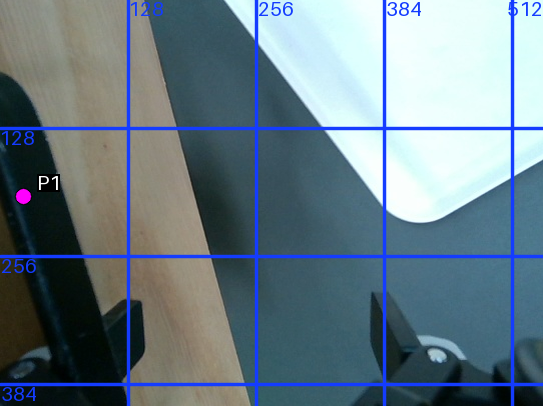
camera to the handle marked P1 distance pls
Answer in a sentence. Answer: Looking through the camera, the handle marked P1 is about 8.4 centimetres away.
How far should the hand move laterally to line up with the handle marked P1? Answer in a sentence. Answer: To be in line with the handle marked P1, the fingertips should slide 4.6 centimetres to the left.
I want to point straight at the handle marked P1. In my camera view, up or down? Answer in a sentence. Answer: To be aimed dead at the handle marked P1, I should move in my camera view up.
